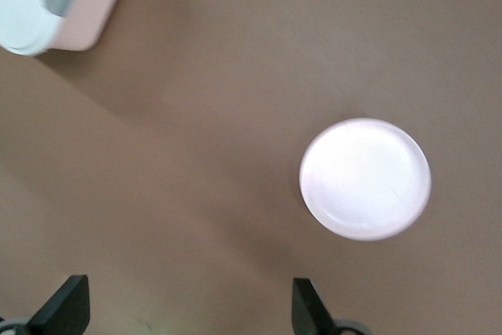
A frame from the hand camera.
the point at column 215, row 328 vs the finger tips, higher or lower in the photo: Lower.
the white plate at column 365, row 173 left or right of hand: Right.
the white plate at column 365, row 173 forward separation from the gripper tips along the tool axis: 14.7 in.
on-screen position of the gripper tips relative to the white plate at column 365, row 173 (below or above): Below.
